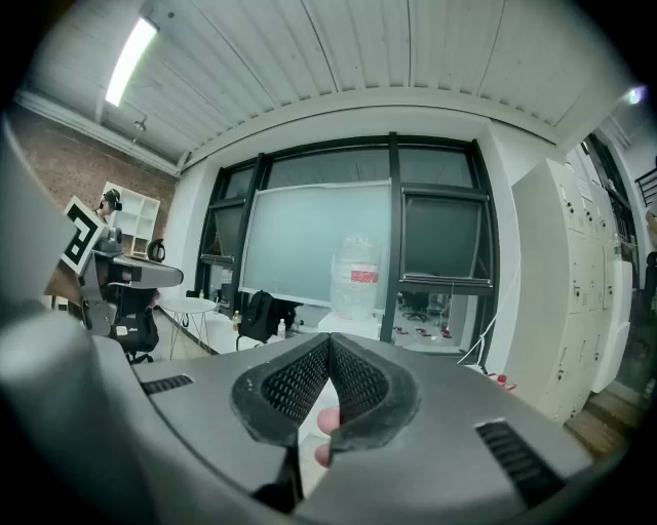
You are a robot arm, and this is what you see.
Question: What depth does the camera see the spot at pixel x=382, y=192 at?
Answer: 4.6 ft.

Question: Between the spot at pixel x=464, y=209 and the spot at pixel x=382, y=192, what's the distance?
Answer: ~2.7 ft

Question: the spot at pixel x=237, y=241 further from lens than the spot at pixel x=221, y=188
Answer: No

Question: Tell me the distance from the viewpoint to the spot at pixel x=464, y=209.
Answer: Its depth is about 3.8 ft.

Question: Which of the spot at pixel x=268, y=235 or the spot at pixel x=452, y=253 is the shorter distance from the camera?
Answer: The spot at pixel x=452, y=253, I think.

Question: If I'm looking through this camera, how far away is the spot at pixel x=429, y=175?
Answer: Roughly 4.3 ft.

